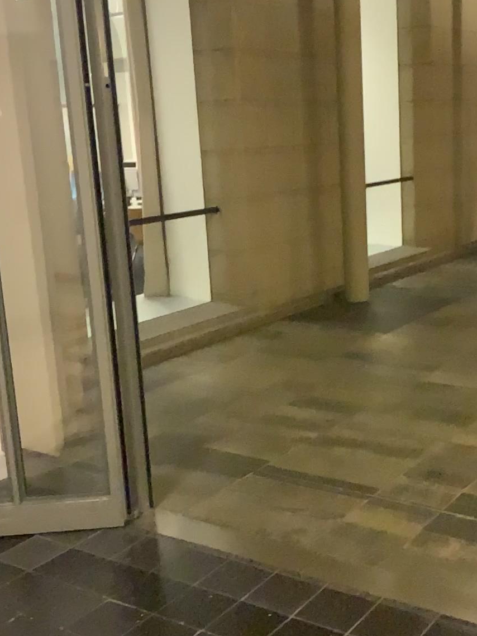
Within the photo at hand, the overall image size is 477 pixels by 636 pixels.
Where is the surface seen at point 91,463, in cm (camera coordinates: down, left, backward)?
(66, 66, -408)

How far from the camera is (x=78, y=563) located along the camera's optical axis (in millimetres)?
3253

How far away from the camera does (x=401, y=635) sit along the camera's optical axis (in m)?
2.61

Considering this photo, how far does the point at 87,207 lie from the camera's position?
11.0ft

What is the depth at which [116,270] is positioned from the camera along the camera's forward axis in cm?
344

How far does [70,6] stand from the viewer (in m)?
3.11

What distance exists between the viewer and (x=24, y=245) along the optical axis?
444cm

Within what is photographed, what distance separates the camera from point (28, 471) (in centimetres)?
397

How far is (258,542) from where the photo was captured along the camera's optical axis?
3.29 m

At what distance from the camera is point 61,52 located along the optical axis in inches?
123

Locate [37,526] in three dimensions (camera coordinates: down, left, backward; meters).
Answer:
(0.81, 0.78, -3.53)

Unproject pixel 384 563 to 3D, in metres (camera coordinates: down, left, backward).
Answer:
(0.85, -0.50, -3.06)
